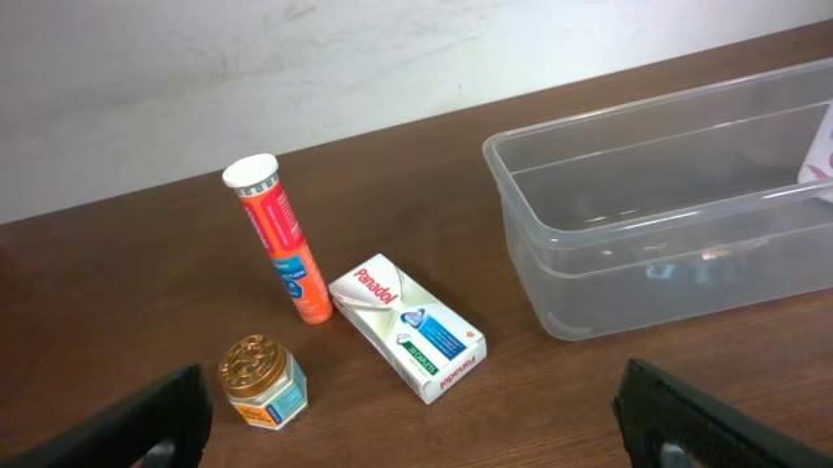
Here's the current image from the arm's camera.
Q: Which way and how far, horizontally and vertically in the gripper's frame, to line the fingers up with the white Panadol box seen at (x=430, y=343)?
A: right by 0.008 m, then down by 0.107 m
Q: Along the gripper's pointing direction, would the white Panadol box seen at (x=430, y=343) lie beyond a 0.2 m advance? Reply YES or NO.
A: NO
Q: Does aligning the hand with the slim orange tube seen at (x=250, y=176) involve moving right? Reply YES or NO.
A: NO
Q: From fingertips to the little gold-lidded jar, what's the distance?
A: approx. 0.179 m
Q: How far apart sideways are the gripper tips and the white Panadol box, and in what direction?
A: right by 0.008 m
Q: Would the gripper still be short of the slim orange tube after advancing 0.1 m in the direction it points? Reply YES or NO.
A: YES
